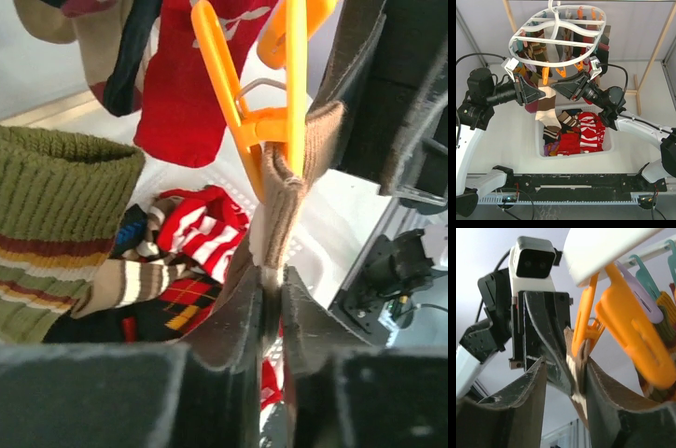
> Current distance from fingertips to the orange clip seen at (273, 126)? I need it in inches.
2.2 inches.
